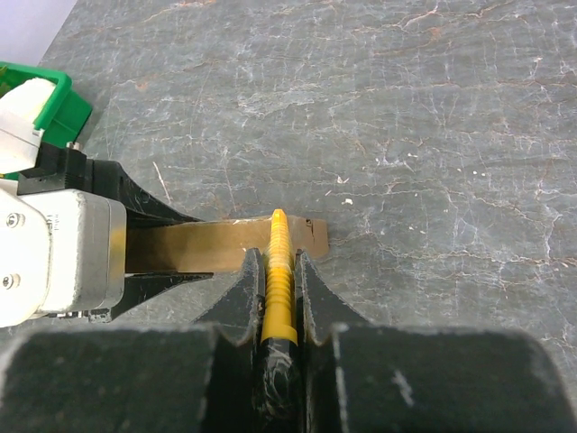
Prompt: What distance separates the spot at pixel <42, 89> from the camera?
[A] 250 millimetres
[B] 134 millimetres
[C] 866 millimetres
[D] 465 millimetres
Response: D

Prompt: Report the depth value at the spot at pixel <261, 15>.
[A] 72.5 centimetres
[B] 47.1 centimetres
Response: B

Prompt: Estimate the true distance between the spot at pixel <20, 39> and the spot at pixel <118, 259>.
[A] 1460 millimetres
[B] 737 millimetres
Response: B

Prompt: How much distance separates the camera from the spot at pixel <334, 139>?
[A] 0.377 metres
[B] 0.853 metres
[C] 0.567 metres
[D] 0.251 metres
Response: A

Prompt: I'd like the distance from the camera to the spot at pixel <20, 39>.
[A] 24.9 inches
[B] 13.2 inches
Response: A

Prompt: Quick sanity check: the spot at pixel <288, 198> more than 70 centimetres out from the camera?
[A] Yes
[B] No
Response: B

